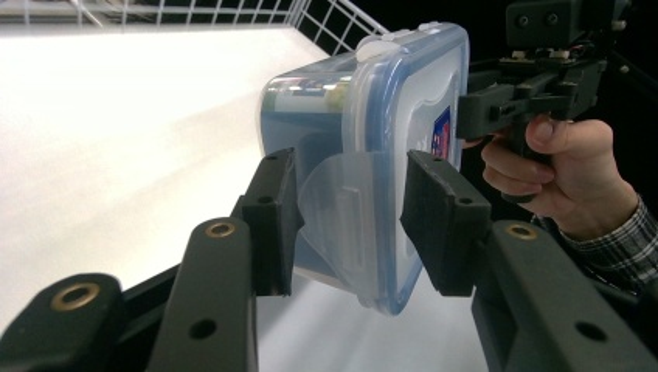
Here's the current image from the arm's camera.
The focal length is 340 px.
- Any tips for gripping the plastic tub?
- Squeeze gently across its sides so the plastic doesn't flex and the lid clips don't pop open.
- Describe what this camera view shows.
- A clear plastic container with a blue-edged lid sits between two dark gripper jaws over a white surface, with a hand holding another black gripper device at the right.
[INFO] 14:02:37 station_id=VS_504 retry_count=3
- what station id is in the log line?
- The station id is VS_504.
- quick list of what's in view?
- A clear plastic container with a lid, black gripper parts, a hand with a plaid cuff, a white surface and white wire mesh.
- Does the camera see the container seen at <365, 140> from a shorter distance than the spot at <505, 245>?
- no
